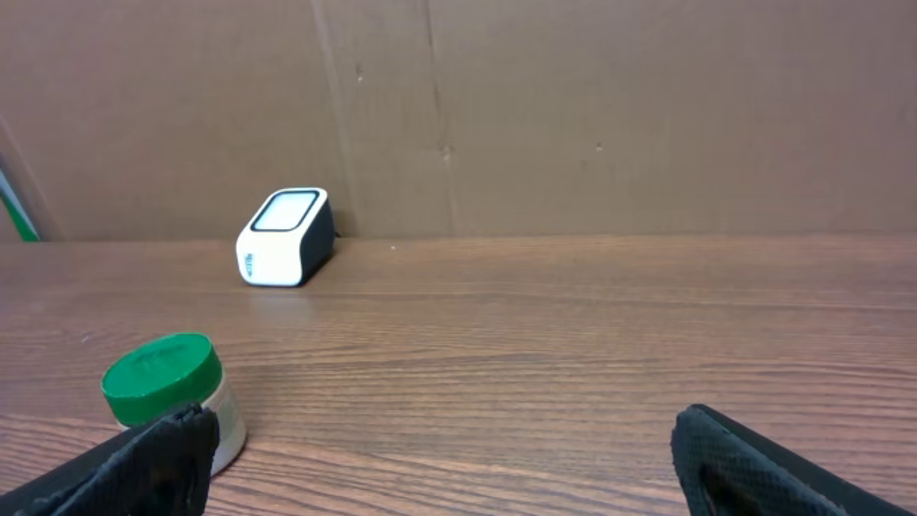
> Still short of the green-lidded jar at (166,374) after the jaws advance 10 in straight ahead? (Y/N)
N.
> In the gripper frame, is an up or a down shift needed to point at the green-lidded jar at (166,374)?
down
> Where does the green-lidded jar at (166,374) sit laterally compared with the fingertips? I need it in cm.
left: 18.4
